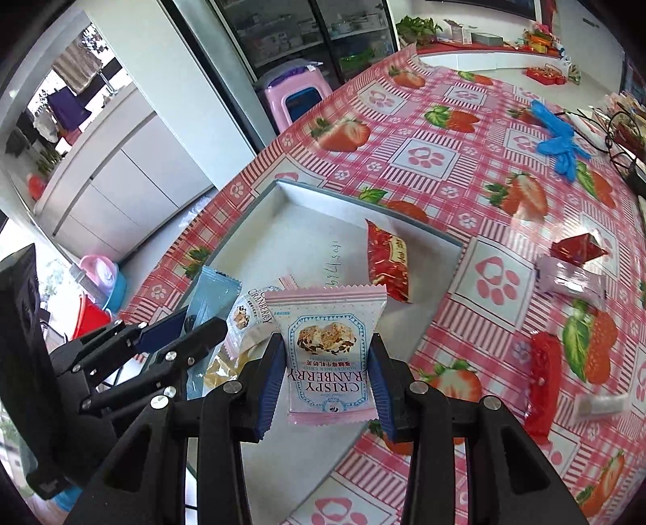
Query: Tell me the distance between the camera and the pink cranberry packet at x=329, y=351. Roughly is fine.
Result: 0.11 m
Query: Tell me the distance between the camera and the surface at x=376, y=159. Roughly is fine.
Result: 0.28 m
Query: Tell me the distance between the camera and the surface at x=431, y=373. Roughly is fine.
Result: 0.17 m
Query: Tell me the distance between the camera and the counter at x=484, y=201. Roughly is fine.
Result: 0.21 m
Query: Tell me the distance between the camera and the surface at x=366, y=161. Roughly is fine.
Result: 0.28 m
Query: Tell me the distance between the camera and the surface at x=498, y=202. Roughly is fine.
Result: 0.21 m
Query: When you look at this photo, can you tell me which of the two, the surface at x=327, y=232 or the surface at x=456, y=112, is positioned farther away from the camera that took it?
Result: The surface at x=456, y=112
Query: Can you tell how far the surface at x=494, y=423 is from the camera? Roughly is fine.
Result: 0.05 m
